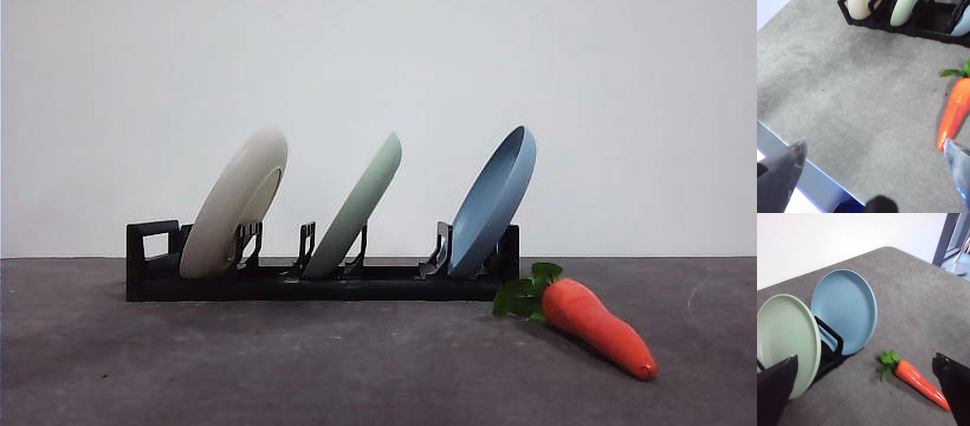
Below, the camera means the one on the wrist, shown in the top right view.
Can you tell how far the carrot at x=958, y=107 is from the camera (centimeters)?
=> about 34.0 cm
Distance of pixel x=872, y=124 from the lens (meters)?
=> about 0.419 m
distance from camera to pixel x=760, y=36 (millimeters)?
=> about 798 mm
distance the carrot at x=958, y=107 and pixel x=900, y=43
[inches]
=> about 9.7 in
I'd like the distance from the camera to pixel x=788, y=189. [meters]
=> about 0.110 m
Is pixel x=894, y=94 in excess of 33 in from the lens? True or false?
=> false
